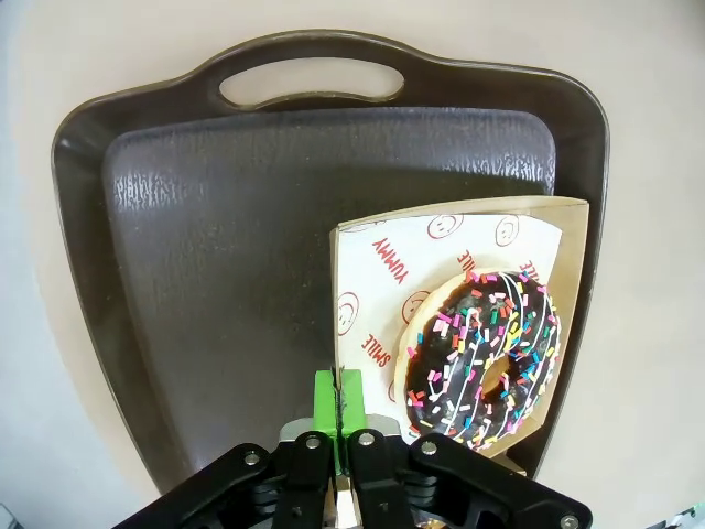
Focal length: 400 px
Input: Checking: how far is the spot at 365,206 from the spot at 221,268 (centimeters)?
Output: Best guess: 8.5 centimeters.
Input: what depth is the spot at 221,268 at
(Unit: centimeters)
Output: I'd estimate 21.3 centimeters.
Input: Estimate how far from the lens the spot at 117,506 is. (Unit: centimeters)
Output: Maybe 31.9 centimeters.
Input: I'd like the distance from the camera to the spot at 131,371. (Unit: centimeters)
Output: Approximately 23.0 centimeters.
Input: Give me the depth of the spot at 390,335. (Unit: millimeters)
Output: Roughly 158 millimeters from the viewpoint.
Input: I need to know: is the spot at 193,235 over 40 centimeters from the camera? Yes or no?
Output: No.
